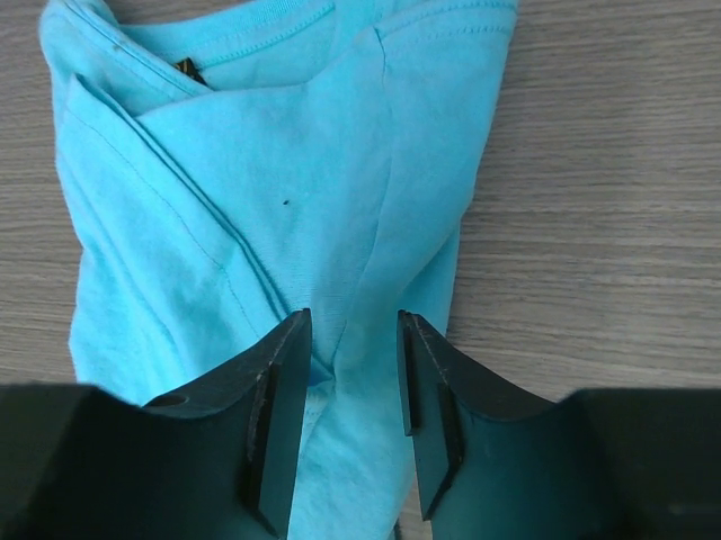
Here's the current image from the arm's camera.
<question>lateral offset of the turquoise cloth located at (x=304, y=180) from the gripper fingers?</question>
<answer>Left by 1.9 centimeters</answer>
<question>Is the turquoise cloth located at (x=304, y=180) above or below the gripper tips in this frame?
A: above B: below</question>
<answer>A: above</answer>
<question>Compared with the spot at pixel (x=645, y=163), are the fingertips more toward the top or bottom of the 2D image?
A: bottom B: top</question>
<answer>A: bottom</answer>
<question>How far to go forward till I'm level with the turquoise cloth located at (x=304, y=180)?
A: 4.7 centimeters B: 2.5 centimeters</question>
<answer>A: 4.7 centimeters</answer>
